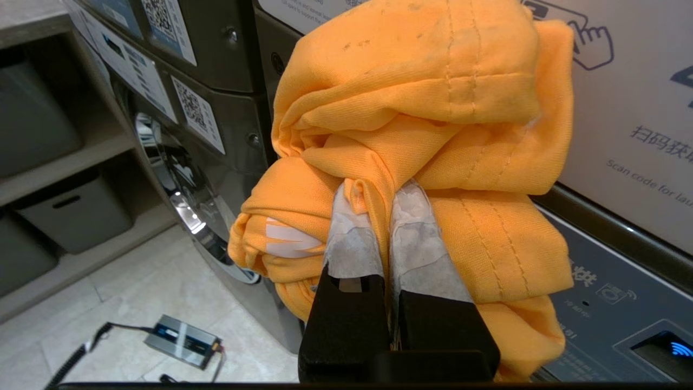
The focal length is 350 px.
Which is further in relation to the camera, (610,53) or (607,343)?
(607,343)

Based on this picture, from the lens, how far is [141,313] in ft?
4.035

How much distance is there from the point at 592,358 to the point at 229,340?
1.200 m

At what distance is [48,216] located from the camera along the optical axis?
1155 mm

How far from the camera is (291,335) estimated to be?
101.8cm

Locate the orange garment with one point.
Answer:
(411,135)

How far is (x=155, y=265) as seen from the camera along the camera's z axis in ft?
4.421

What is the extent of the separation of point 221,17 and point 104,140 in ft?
3.441

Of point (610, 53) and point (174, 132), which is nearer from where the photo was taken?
point (610, 53)

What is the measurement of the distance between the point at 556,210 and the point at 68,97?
153.8 centimetres

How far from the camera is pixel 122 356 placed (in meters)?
1.138

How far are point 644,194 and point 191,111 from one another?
1.652 feet

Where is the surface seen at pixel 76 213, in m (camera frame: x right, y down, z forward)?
(-0.924, 0.078, 1.210)

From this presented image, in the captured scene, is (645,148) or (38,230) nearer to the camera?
(645,148)

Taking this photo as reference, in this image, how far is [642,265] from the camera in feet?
0.434

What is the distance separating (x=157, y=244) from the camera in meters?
1.407

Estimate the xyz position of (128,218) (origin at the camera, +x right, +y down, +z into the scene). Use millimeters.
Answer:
(-846, 104, 1374)

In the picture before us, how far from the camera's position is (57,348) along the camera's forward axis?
115.1cm
